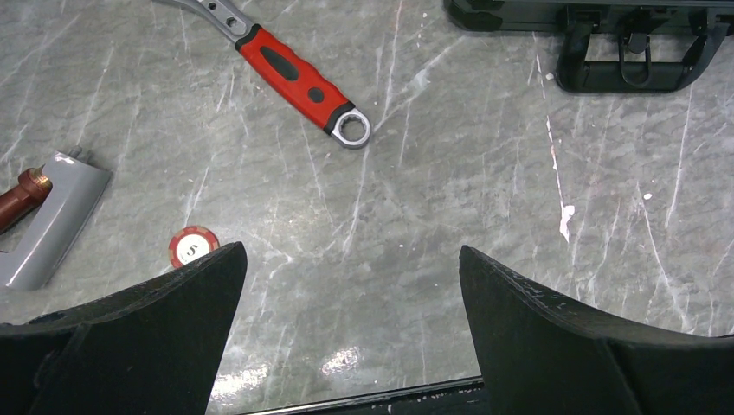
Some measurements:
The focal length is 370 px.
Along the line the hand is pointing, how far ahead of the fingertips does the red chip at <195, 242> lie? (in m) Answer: 0.089 meters
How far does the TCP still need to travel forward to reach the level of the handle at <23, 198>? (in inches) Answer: 3.9 inches
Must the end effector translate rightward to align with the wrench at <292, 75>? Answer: no
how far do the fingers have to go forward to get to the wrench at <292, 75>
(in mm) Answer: 198 millimeters
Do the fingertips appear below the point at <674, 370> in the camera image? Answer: no
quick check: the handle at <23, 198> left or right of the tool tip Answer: left
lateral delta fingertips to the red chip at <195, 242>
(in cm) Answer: 13.4 centimeters left
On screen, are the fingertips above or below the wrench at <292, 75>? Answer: below
